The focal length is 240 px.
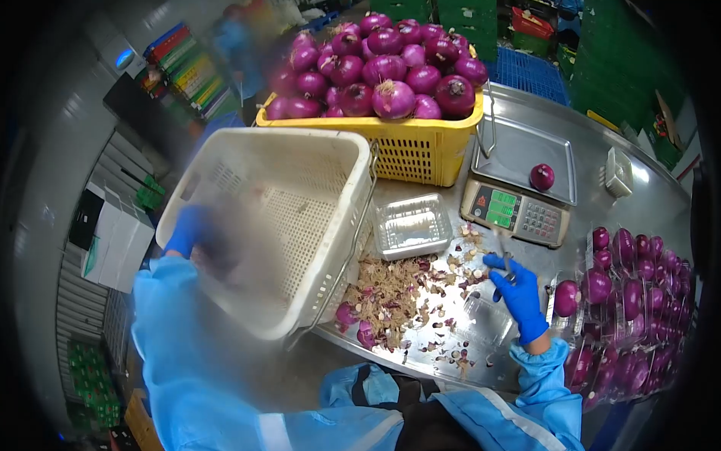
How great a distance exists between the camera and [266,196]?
813mm

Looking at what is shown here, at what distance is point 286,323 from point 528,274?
399 millimetres

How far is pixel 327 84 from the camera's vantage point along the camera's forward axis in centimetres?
52.2

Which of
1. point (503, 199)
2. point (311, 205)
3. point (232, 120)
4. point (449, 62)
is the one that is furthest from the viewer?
point (232, 120)

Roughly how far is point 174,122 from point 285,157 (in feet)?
9.070

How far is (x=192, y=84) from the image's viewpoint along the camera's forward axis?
6.057 feet

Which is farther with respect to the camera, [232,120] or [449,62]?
[232,120]

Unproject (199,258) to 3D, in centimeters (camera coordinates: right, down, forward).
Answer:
(-39.1, 8.3, 47.3)

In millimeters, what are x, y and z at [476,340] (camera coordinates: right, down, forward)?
(293, 289, 488)

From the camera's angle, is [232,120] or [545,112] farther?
[232,120]

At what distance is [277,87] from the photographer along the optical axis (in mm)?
554

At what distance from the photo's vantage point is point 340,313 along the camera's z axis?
58.5 cm

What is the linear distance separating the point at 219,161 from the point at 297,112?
0.377m

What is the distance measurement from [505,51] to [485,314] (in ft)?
9.064

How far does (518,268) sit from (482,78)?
0.383m

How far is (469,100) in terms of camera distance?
15.51 inches

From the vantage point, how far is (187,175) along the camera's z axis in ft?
1.949

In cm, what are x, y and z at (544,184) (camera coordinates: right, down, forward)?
(46.8, -10.1, 45.2)

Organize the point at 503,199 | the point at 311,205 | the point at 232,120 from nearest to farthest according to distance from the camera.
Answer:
the point at 503,199
the point at 311,205
the point at 232,120

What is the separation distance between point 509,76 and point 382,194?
6.666ft

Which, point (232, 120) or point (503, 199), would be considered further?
point (232, 120)

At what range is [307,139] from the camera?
19.65 inches

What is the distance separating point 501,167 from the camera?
552 millimetres
